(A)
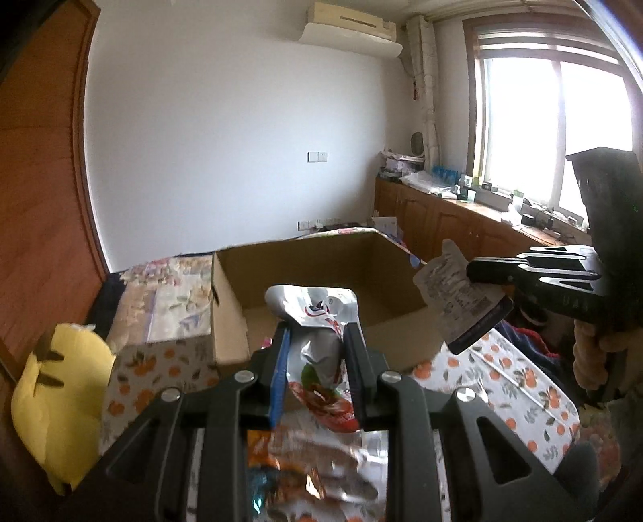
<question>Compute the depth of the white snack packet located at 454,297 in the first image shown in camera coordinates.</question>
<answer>0.186 meters</answer>
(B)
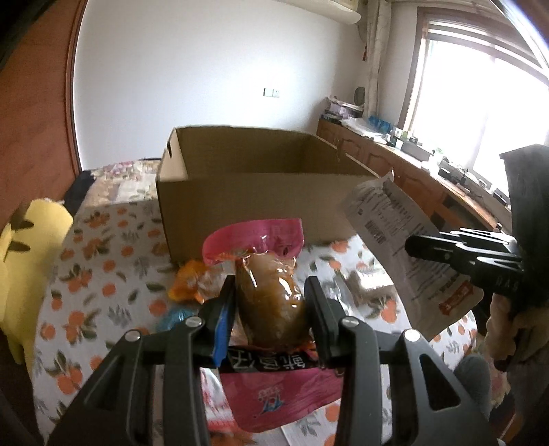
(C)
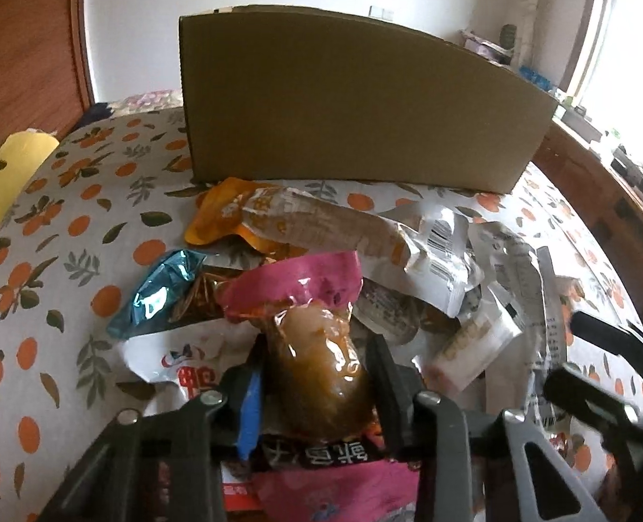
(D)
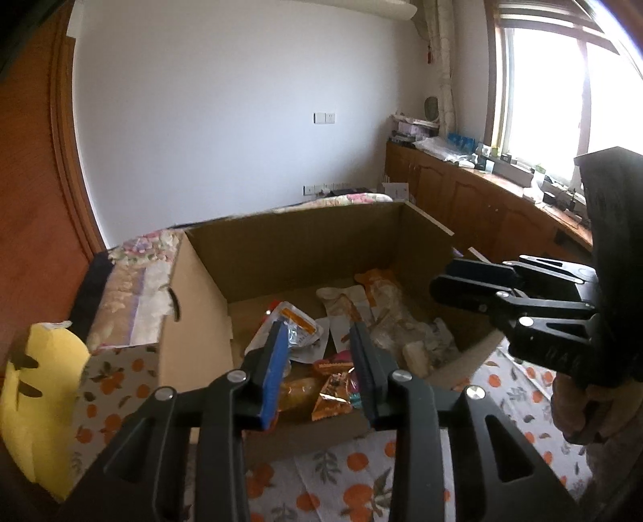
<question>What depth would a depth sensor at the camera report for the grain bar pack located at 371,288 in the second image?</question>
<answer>0.251 meters</answer>
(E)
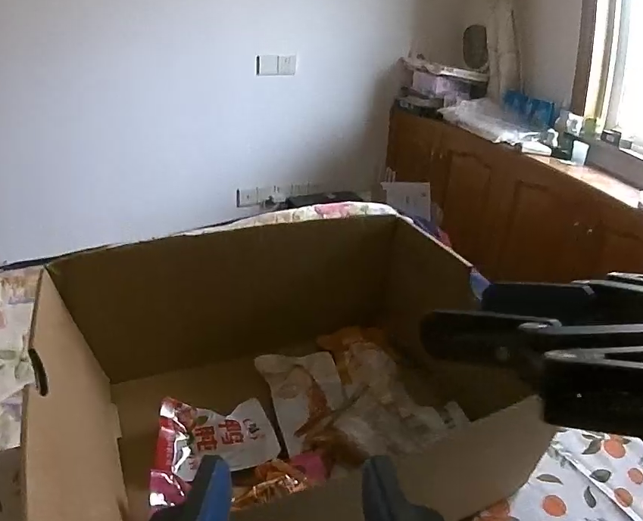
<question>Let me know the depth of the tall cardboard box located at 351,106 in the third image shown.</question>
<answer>0.167 meters</answer>
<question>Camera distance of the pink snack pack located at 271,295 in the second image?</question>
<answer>0.092 meters</answer>
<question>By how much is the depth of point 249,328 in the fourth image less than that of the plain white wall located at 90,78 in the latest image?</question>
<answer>1.257 meters</answer>
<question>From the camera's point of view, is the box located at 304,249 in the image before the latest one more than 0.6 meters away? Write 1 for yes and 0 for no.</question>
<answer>0</answer>
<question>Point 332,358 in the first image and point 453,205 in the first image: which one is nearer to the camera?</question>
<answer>point 332,358 in the first image</answer>
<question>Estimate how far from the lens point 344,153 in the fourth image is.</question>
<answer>1.881 meters</answer>
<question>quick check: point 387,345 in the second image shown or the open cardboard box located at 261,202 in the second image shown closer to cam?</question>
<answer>point 387,345 in the second image shown</answer>
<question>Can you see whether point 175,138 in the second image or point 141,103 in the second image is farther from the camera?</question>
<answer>point 141,103 in the second image</answer>
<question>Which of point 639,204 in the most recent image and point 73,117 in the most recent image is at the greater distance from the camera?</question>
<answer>point 73,117 in the most recent image</answer>
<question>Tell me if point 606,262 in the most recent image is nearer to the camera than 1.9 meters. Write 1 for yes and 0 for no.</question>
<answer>1</answer>
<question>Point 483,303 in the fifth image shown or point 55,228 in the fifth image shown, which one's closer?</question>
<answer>point 483,303 in the fifth image shown</answer>
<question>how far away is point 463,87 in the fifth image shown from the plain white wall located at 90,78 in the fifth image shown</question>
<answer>1.555 meters</answer>
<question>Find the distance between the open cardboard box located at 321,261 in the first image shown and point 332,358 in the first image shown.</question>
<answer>0.340 meters</answer>
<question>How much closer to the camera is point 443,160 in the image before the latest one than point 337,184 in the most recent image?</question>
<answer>0.846 meters</answer>
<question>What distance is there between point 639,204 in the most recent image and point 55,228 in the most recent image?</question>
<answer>2.125 meters</answer>
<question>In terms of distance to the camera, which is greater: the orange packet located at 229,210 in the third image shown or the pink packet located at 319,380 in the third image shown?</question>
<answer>the orange packet</answer>
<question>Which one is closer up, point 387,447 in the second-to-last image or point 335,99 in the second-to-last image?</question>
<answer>point 387,447 in the second-to-last image</answer>
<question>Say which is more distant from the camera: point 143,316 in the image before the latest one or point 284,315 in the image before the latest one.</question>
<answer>point 143,316 in the image before the latest one</answer>
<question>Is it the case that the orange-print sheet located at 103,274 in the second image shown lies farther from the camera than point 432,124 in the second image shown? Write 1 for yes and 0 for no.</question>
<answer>0</answer>
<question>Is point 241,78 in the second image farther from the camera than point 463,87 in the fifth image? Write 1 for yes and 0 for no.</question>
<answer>0</answer>
